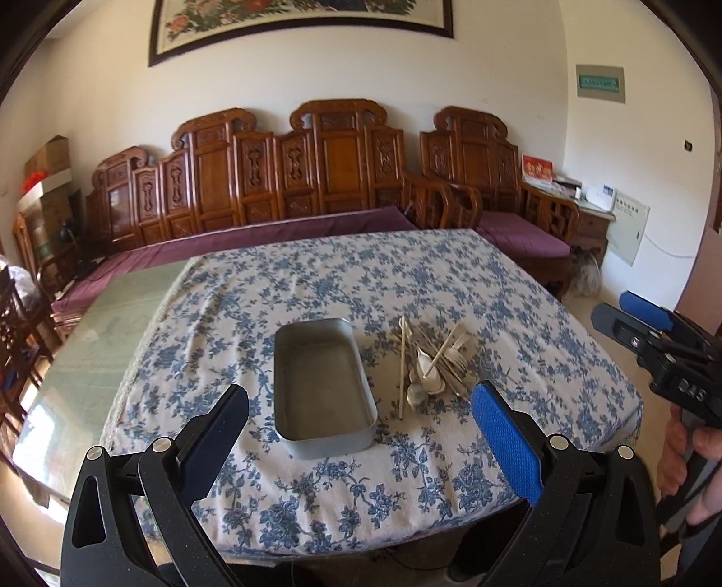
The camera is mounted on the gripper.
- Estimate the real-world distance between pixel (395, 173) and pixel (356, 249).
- 86.6 centimetres.
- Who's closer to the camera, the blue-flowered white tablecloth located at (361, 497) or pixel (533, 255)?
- The blue-flowered white tablecloth located at (361, 497).
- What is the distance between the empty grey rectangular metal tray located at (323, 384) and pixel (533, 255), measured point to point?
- 112.6 centimetres.
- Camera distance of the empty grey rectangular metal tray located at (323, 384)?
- 40.8 centimetres.
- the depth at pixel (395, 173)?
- 140.7 centimetres.
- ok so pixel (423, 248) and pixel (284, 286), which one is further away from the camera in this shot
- Pixel (423, 248).
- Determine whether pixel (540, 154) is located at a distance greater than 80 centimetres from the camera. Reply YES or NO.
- YES.
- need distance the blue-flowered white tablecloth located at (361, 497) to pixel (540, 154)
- 221.6 centimetres.
